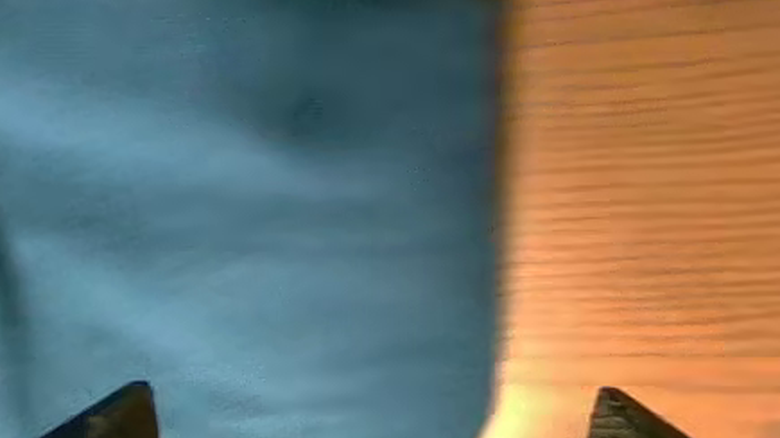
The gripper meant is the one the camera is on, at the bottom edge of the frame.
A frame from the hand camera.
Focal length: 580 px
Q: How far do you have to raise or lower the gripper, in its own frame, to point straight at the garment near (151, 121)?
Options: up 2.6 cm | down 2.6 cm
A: up 2.6 cm
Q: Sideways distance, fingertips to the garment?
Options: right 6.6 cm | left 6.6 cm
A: left 6.6 cm
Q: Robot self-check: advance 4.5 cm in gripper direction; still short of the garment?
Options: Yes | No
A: Yes
